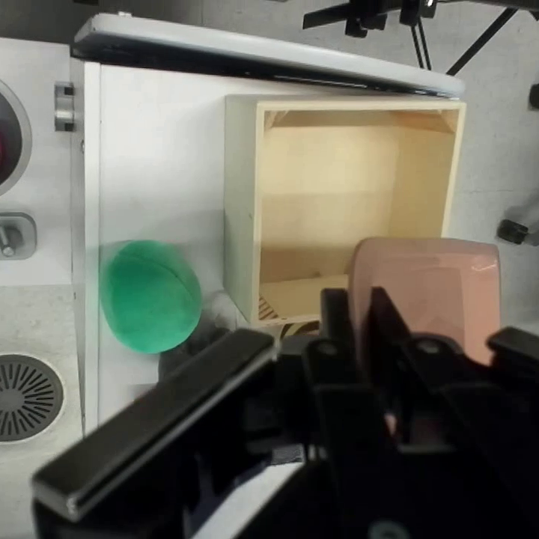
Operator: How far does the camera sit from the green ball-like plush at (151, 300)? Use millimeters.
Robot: Approximately 311 mm
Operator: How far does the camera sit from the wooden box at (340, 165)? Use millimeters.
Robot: Approximately 384 mm
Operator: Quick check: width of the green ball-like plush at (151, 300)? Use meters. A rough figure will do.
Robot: Approximately 0.06 m
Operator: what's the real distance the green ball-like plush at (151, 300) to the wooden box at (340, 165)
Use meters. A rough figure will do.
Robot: Approximately 0.17 m
